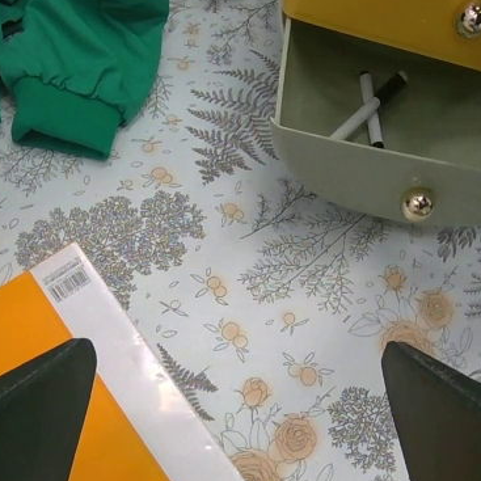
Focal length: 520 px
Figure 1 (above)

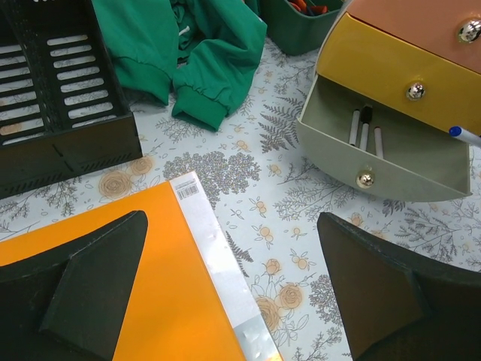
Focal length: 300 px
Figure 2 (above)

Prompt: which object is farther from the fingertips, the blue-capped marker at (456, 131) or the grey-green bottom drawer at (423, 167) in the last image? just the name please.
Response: grey-green bottom drawer

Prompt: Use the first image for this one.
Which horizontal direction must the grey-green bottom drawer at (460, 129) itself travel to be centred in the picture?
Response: left

